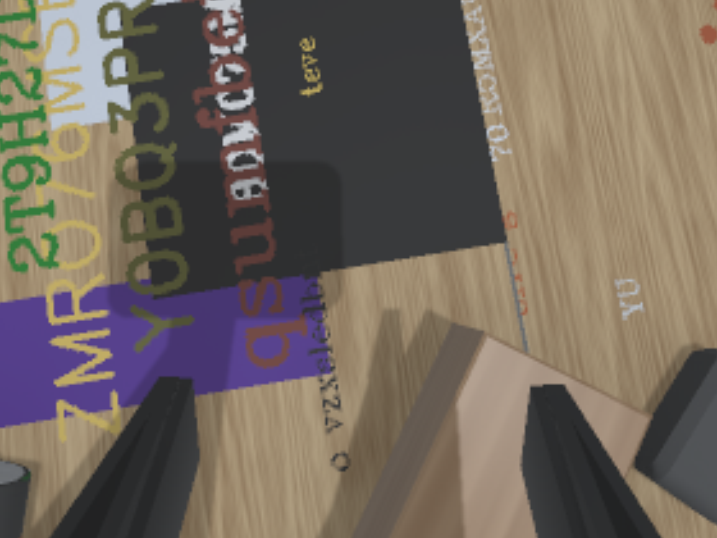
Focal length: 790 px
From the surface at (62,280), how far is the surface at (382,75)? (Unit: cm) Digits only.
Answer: 10.4
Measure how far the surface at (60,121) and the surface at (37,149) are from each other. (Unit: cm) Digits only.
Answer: 1.0
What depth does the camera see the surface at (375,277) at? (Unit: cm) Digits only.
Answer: 21.5
